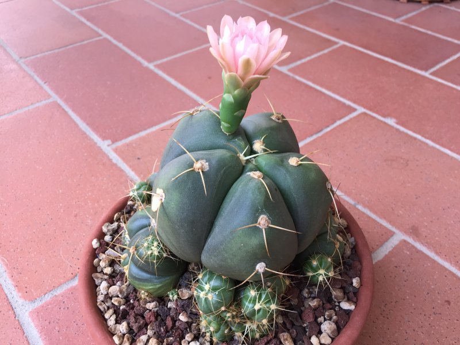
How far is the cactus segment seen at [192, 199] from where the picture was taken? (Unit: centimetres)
33 cm
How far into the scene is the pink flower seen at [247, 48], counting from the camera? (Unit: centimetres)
32 cm
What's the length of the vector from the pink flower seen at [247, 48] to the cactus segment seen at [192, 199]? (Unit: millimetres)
81 mm
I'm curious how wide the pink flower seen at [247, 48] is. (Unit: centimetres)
4 cm
